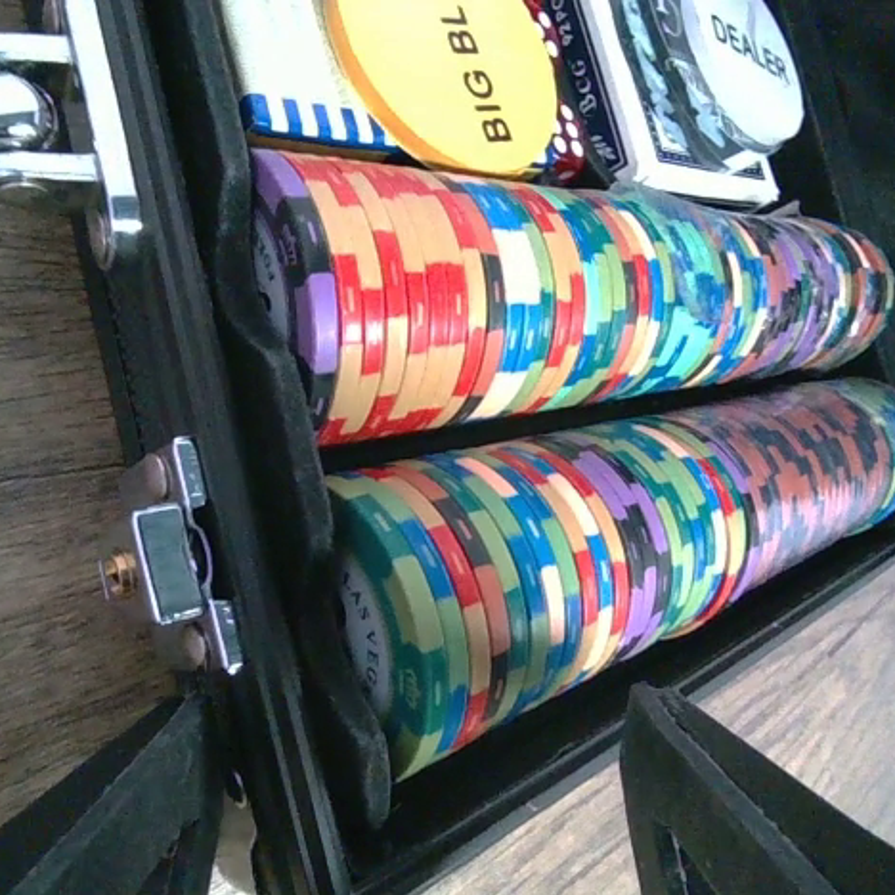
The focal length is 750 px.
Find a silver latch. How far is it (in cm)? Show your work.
Location: (157, 572)
Opposite edges: (138, 463), (184, 670)
Apparent span = √((184 - 138)² + (670 - 463)²) = 212 px
Real span ≈ 2.5 cm
Depth = focal length × real span / apparent span = 750 × 2.5 / 212 = 8.8 cm
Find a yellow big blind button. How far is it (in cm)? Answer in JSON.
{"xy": [456, 77], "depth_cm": 12.5}
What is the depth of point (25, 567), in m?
0.100
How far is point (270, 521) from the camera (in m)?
0.085
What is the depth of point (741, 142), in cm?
17.8
